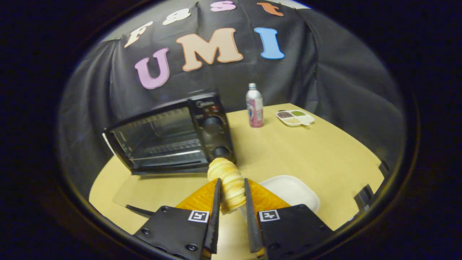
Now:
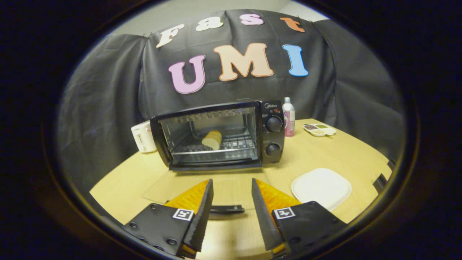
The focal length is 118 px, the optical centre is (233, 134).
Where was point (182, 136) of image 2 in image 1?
[141, 138]
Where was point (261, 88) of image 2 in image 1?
[230, 74]
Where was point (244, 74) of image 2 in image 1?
[210, 61]
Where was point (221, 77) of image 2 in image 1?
[185, 67]
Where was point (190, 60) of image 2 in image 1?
[154, 55]
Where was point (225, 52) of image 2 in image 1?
[188, 41]
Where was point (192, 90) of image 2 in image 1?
[158, 84]
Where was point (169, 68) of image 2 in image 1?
[135, 65]
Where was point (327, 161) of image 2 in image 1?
[298, 161]
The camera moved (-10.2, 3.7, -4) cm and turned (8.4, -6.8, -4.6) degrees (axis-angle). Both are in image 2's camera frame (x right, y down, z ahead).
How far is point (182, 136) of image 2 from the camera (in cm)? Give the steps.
In image 1: (141, 138)
Lens distortion: too large to triangulate
Estimated depth ≈ 38.1 cm
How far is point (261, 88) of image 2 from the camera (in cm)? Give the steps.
In image 1: (230, 74)
Lens distortion: too large to triangulate
Estimated depth ≈ 67.7 cm
